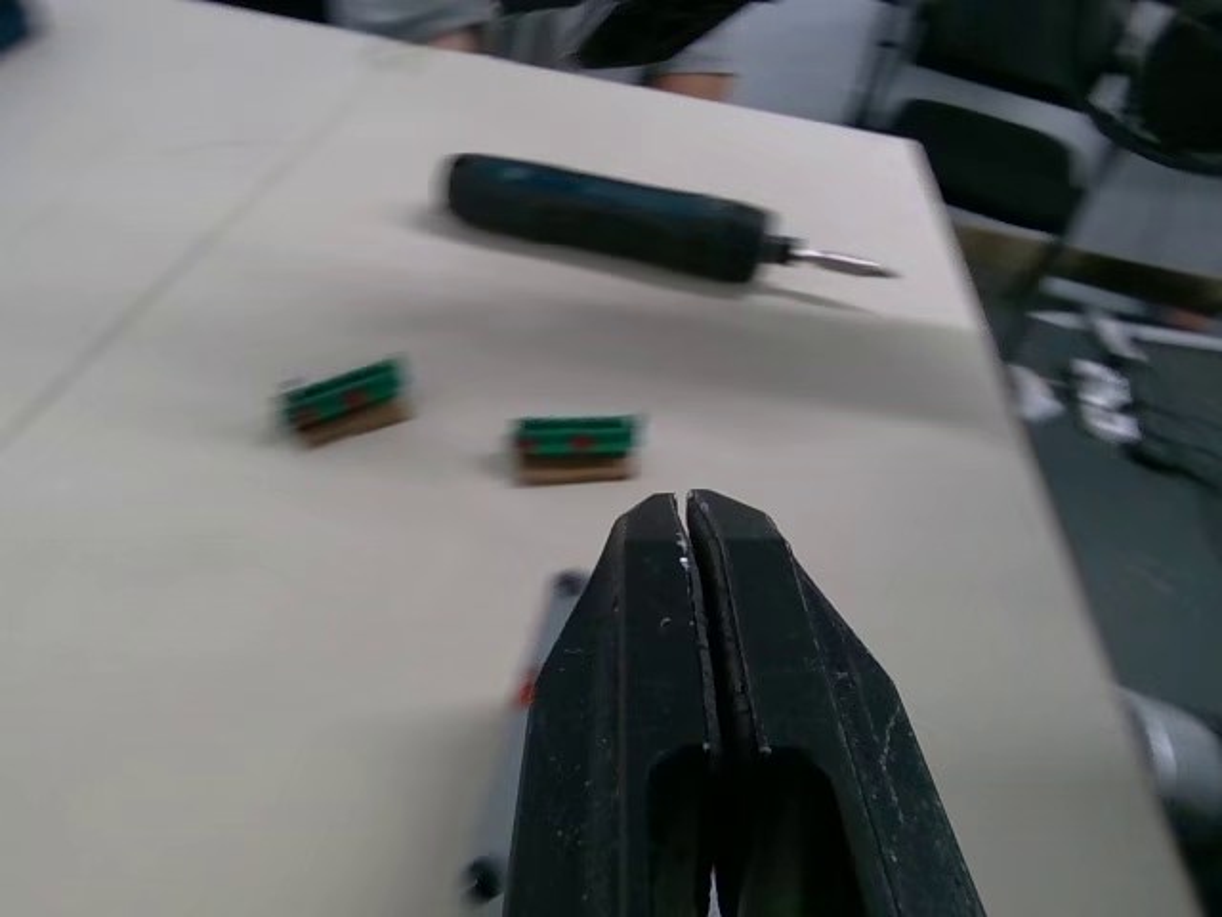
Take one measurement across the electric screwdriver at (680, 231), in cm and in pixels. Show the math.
Real size ≈ 24.4 cm
Edge pixels: (447, 185), (892, 274)
Size in the image = √((892 - 447)² + (274 - 185)²) = 454 px
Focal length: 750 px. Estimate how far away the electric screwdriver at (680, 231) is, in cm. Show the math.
Distance = focal length × real size / size in the image = 750 × 24.4 / 454 = 40.3 cm
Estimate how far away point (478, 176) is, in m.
0.378
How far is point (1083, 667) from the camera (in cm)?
24.8
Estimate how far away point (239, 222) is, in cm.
37.2
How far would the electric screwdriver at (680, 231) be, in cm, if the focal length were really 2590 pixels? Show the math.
Distance = focal length × real size / size in the image = 2590 × 24.4 / 454 = 139.2 cm
